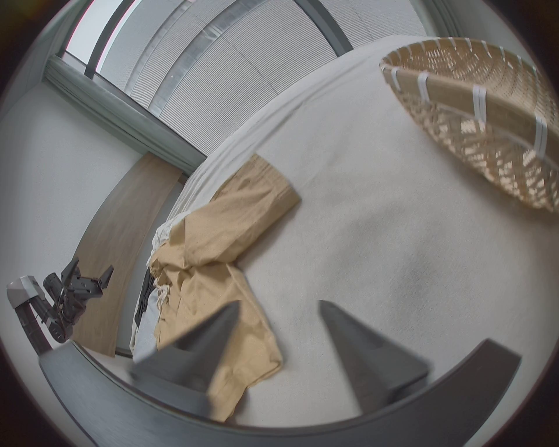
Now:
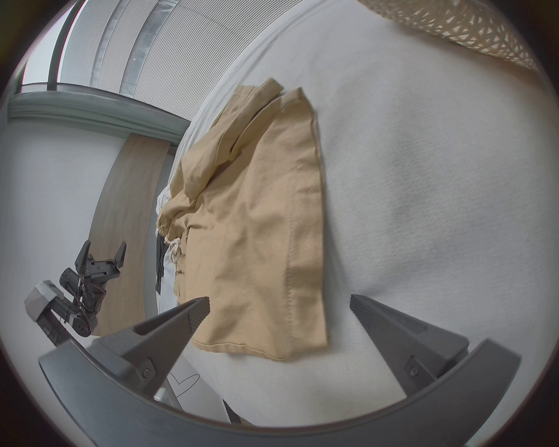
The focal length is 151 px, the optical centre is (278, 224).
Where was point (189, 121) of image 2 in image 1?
[204, 157]
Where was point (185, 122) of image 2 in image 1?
[201, 157]
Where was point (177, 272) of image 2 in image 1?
[161, 319]
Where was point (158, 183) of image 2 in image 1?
[161, 209]
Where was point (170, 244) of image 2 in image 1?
[159, 288]
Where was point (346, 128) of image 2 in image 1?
[346, 281]
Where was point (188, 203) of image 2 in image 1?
[182, 265]
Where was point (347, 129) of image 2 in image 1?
[347, 282]
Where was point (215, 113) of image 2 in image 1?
[228, 167]
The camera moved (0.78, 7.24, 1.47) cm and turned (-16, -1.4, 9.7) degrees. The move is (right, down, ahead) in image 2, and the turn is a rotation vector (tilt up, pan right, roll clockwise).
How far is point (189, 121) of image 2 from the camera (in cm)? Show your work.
In image 1: (204, 157)
Lens distortion: too large to triangulate
Depth ~ 98.0 cm
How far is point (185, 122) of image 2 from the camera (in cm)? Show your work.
In image 1: (201, 157)
Lens distortion: too large to triangulate
Depth ~ 97.3 cm
